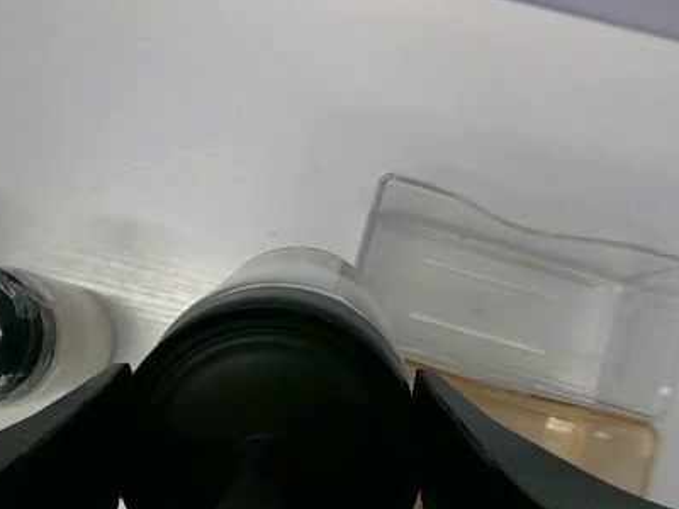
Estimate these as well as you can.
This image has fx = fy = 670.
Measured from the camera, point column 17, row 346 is 251 mm away.
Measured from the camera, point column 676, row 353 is 380 mm away.
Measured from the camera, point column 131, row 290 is 364 mm away.
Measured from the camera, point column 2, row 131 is 372 mm away.
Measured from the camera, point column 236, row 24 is 390 mm away.
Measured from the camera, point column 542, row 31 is 401 mm away.
